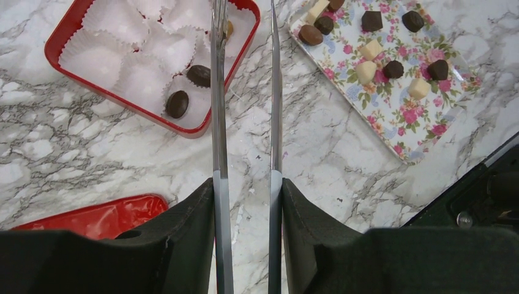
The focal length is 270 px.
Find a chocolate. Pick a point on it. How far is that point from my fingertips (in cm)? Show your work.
Where the fingertips would meet: pixel (249, 183), depth ~ 14.9 cm
Chocolate: pixel (199, 73), depth ~ 33.8 cm
Forward = object depth - fingertip depth = 33.8 - 14.9 = 18.9 cm
Right of the fingertips ~ -7.3 cm
Down from the fingertips ~ -11.7 cm
Straight-line distance = sqrt(forward**2 + right**2 + down**2) = sqrt(18.9**2 + (-7.3)**2 + (-11.7)**2) = 23.4 cm
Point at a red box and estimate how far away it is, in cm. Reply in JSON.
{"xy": [69, 26], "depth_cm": 29.2}
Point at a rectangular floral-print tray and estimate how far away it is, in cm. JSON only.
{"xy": [409, 122], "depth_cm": 42.2}
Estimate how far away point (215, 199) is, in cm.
12.6
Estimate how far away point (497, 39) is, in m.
0.478
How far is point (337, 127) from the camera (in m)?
0.398
